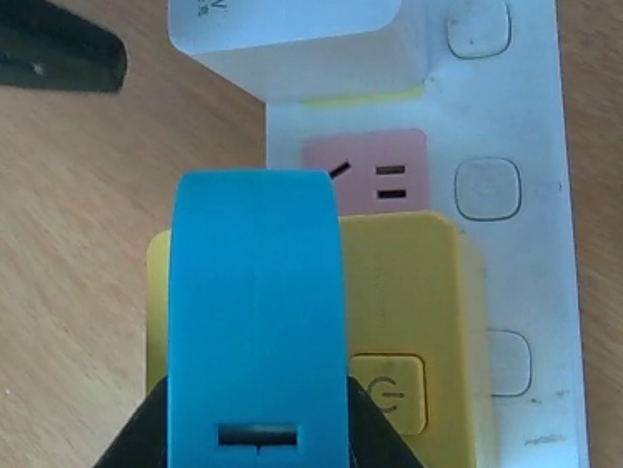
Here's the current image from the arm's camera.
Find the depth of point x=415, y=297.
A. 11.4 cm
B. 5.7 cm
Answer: A. 11.4 cm
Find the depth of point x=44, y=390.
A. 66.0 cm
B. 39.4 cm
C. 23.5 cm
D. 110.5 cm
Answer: C. 23.5 cm
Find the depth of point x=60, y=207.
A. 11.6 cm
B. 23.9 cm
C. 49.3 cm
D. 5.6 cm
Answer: B. 23.9 cm
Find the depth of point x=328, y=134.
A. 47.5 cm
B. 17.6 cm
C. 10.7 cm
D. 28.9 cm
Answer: B. 17.6 cm
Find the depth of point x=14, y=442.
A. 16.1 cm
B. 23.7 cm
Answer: B. 23.7 cm
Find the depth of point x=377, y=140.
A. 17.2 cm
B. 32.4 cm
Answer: A. 17.2 cm
